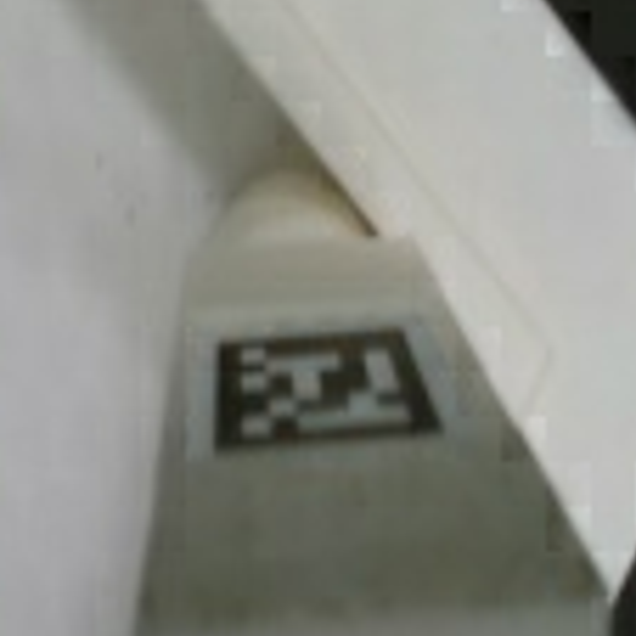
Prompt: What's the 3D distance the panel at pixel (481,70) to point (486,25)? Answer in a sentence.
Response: My estimate is 0.003 m.

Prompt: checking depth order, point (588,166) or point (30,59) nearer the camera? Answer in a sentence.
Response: That's point (588,166).

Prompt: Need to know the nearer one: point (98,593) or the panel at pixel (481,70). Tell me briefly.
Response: The panel at pixel (481,70), it seems.

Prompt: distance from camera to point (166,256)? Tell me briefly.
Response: 0.146 m, roughly.

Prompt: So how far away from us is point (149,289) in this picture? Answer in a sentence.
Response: Its depth is about 0.147 m.

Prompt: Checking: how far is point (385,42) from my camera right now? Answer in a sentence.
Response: Its depth is about 0.117 m.

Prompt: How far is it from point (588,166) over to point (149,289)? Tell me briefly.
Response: Close to 0.070 m.

